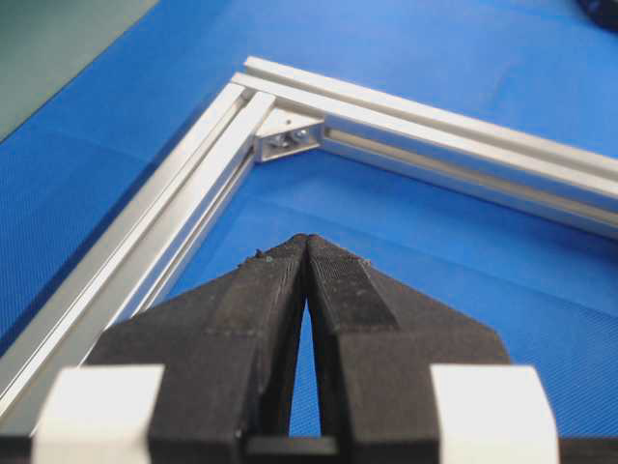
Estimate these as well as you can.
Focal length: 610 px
How far is pixel x=69, y=210 from where the picture was taken?
30.3 centimetres, roughly.
depth from camera for pixel x=422, y=66
Maybe 40.5 centimetres.
How much distance separates the camera from pixel x=177, y=87?
It's about 37.5 centimetres away.
Which has more distance from the camera: pixel x=263, y=192 or pixel x=418, y=357?
That would be pixel x=263, y=192.
Is pixel x=608, y=333 more in the foreground than pixel x=384, y=364? Reply YES or NO.
NO
How far from pixel x=263, y=192 is pixel x=177, y=87?
approx 10.6 centimetres
